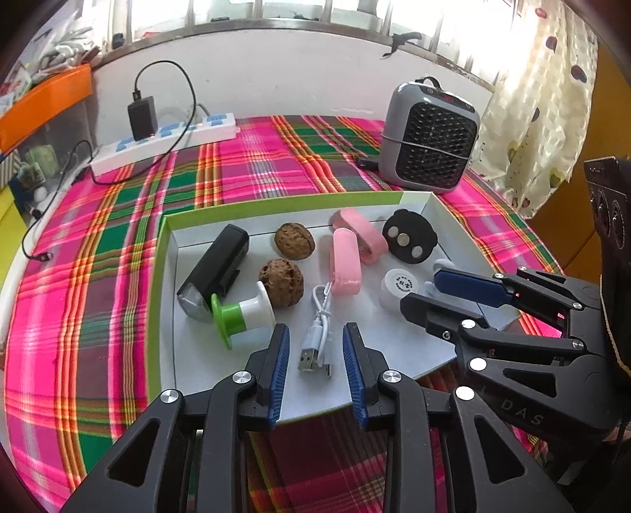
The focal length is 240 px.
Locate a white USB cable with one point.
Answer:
(318,347)

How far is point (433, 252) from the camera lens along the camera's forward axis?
0.681ft

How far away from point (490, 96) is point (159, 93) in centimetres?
87.6

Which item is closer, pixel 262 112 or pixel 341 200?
pixel 341 200

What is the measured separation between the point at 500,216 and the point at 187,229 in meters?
0.405

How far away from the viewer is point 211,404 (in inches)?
2.49

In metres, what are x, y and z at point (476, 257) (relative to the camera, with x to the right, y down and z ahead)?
(0.136, -0.009, 0.172)

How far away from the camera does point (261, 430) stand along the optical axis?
0.067m

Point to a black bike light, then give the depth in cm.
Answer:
[219, 264], 14.0 cm

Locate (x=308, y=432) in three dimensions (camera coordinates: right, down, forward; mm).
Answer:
(-3, 90, 112)

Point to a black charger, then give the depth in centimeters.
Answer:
(142, 118), 24.4 centimeters

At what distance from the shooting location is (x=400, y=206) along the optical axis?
0.705 ft

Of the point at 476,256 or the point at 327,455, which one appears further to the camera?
the point at 476,256

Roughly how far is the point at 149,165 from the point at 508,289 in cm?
41.3

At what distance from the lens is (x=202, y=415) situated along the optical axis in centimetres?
6.3

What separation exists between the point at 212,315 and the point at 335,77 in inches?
20.62

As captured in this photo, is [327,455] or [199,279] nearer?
[327,455]

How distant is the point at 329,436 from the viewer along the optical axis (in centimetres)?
11.1

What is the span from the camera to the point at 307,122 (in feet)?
1.302

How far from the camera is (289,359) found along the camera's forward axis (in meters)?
0.137
